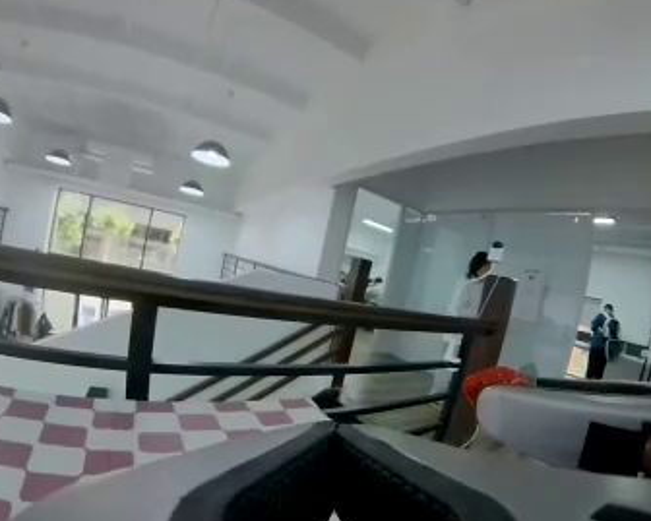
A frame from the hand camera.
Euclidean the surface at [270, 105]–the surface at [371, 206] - 2.28 meters
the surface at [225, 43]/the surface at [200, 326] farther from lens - the surface at [225, 43]
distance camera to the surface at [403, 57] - 2.58 meters
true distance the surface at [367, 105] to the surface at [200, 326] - 2.75 meters
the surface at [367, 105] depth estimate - 3.00 meters
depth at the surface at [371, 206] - 4.60 meters
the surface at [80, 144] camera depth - 4.59 meters
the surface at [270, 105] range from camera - 4.37 meters
